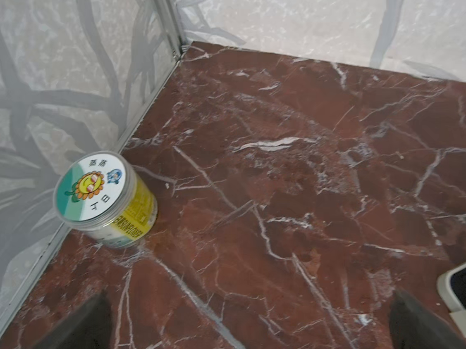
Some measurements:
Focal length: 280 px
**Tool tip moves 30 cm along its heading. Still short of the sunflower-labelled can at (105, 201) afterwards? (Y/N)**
N.

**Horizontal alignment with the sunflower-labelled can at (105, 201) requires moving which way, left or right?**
left

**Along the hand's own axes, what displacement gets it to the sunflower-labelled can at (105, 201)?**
Left 14.7 cm / down 8.7 cm / forward 17.2 cm.

